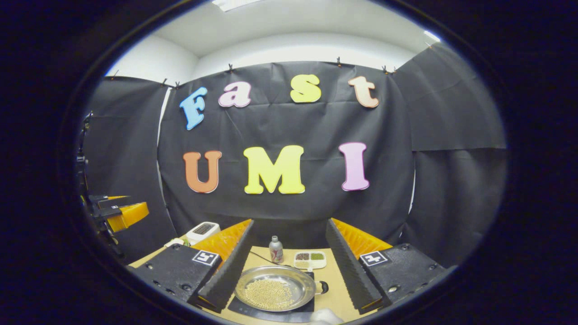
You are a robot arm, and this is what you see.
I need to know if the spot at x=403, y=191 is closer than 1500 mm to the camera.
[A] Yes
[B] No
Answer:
A
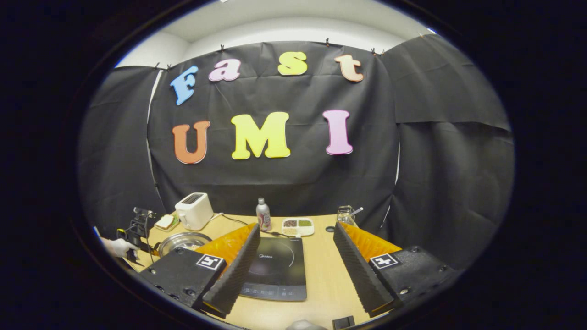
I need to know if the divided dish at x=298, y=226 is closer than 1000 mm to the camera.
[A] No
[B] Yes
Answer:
B
